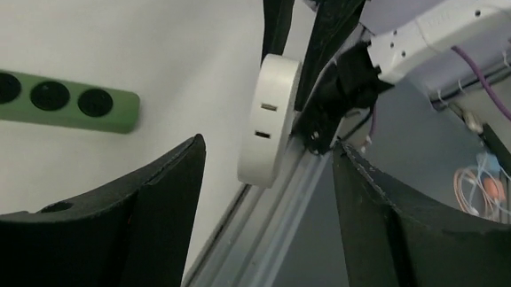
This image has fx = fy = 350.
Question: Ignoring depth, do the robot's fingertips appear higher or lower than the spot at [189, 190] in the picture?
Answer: higher

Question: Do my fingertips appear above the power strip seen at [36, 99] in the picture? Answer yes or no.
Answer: no

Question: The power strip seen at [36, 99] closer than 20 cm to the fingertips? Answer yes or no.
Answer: no

